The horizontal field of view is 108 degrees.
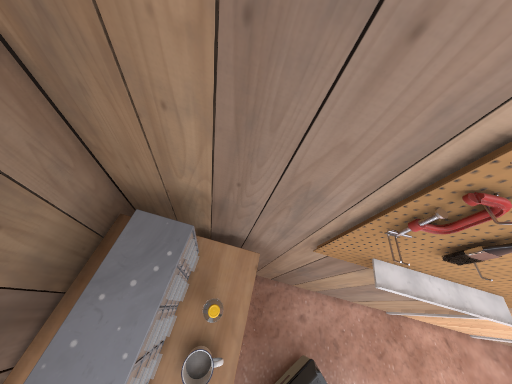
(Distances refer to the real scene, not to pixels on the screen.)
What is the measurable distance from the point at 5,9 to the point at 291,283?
5.820 ft

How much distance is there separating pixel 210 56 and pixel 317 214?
0.47 metres

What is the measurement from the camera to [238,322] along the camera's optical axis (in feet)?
2.21

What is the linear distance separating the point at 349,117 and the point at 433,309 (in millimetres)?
1649

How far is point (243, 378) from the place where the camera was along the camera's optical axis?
1.26 meters

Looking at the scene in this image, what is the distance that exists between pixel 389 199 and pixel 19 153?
2.651 ft

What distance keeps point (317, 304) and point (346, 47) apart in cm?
182.2

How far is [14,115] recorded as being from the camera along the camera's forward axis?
361 mm

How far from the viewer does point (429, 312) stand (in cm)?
133.5

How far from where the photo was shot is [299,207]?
55.1 centimetres

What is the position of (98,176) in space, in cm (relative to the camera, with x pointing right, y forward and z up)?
(-51.2, 60.9, 5.0)

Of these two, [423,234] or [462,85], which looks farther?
[423,234]

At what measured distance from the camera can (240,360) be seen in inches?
51.41

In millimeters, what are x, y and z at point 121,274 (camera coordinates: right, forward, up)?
(-304, 424, -186)

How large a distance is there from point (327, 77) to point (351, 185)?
0.25 m

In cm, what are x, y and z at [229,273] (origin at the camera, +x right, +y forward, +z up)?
(-10.6, 74.8, -32.5)

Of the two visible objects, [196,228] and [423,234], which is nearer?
[423,234]

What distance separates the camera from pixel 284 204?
0.56 metres

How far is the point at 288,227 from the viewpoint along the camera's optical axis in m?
0.68

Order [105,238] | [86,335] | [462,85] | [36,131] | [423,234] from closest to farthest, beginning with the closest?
[462,85]
[86,335]
[36,131]
[423,234]
[105,238]

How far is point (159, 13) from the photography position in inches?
9.47

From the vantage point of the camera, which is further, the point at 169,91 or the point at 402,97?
the point at 169,91

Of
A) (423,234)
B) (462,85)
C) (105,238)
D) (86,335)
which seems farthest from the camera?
(105,238)
